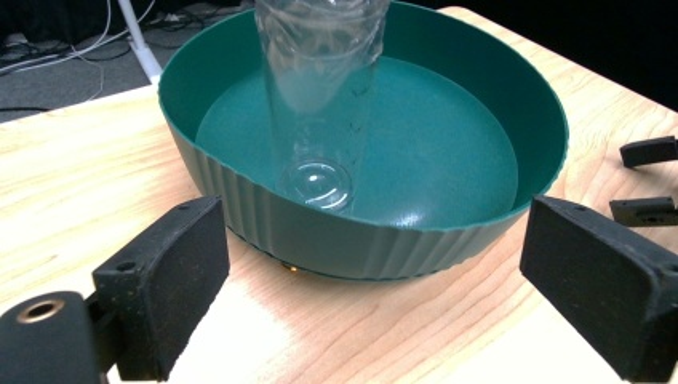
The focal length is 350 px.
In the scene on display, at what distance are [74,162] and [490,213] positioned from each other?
0.342 m

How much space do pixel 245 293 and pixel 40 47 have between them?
1981mm

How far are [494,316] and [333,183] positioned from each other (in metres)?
0.144

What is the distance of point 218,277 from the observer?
94 mm

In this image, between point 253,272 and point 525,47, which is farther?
point 525,47

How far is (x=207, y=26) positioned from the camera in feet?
5.908

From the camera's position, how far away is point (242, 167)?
0.275 metres

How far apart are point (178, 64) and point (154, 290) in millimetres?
240

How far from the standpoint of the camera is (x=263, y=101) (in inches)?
12.89

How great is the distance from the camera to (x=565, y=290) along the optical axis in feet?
0.271

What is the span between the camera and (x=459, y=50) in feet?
1.093

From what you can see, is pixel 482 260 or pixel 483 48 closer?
pixel 482 260

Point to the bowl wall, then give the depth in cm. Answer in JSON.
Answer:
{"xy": [344, 232], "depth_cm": 17.2}

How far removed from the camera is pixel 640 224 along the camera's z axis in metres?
0.276

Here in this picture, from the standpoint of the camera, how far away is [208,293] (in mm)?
89

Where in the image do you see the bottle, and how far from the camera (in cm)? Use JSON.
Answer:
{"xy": [320, 120], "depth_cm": 17.5}

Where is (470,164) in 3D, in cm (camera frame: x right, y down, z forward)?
(10.8, -2.3, 28.6)

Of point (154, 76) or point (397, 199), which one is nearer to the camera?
point (397, 199)

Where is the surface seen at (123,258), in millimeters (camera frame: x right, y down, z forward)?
(-41, 13, 65)
